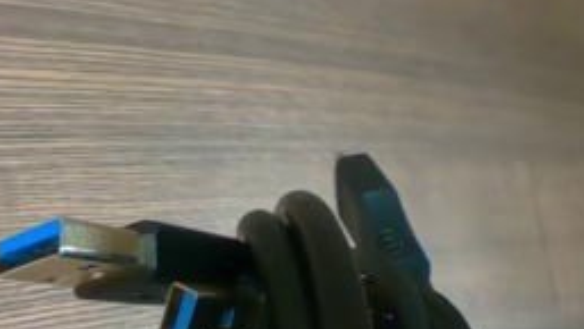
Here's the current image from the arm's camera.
**From where this photo was taken, how far away is point (403, 85)? Round it. Use a full sentence.**
Measured from the camera, point (403, 85) is 16 inches away.

**Work out how far point (478, 112) is from the camera's viewpoint. Round it. Use a full sentence.**
The camera is separated from point (478, 112) by 17 inches.

**Give the 3D distance separating point (403, 85) and point (271, 121). Round it. Use a full sentence.**
The real-world distance between point (403, 85) and point (271, 121) is approximately 4 inches.

